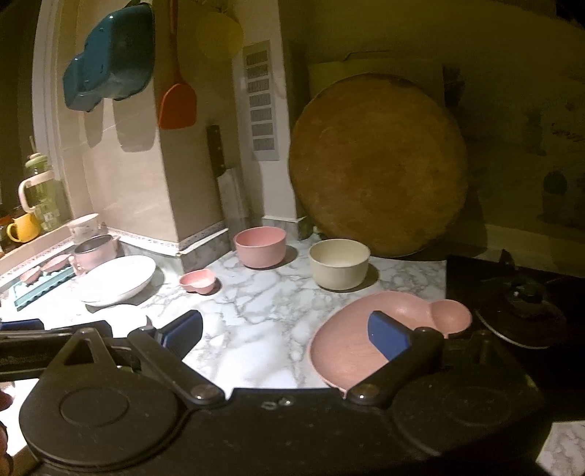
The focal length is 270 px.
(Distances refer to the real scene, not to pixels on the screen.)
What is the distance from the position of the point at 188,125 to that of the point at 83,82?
30.7 centimetres

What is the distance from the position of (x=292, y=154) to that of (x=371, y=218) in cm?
21.8

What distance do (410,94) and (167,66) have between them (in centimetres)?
46.2

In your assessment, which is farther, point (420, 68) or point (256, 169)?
point (256, 169)

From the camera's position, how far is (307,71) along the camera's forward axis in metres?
0.581

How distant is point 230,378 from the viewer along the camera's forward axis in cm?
31.9

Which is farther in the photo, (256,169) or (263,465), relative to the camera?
(256,169)

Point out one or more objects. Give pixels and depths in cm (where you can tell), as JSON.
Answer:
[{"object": "cream bowl", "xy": [339, 263]}, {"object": "pink plate", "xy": [347, 348], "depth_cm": 34.2}, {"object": "heart dish", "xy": [198, 280], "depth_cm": 53.3}, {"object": "dark stove", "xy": [519, 300]}, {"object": "pink bowl", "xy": [260, 246]}]

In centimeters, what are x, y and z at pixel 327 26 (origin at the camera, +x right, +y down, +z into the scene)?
(10.5, -55.9, 51.5)

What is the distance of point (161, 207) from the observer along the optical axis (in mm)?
529

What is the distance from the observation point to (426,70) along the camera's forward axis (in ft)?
1.455

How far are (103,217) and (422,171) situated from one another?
88.1 centimetres

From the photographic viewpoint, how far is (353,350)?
341mm

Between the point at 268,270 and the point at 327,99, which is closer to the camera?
the point at 327,99

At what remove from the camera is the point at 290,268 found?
56.5 cm

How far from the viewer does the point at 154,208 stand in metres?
0.544

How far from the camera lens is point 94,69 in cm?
35.0

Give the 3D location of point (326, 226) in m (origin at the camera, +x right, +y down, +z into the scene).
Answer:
(0.092, -0.051, 0.609)
